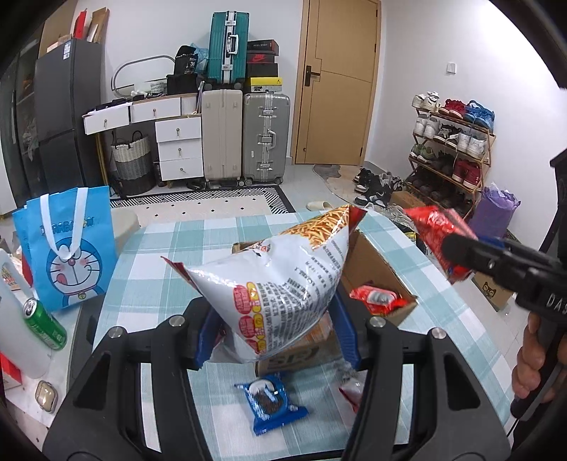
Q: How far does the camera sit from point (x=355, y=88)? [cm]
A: Approx. 243.8 cm
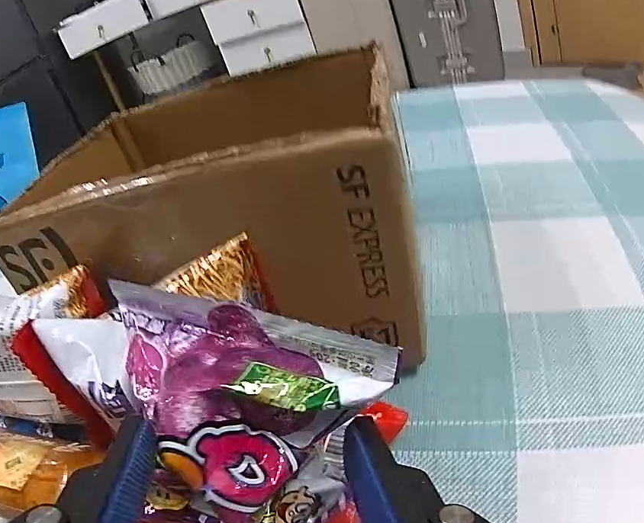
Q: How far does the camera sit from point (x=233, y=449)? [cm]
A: Approx. 9.8 cm
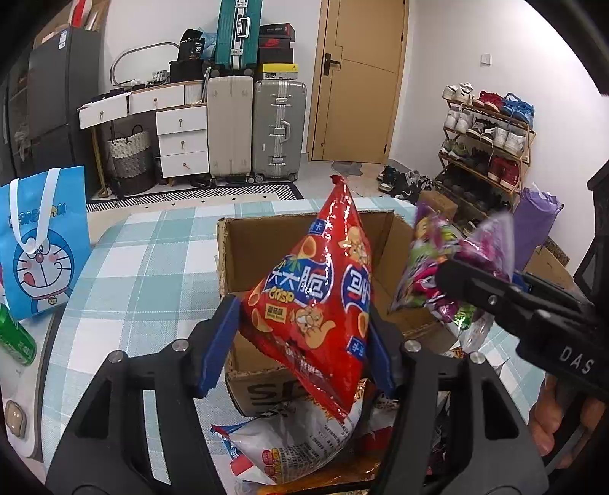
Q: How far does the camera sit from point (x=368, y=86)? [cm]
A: Approx. 231.8 cm
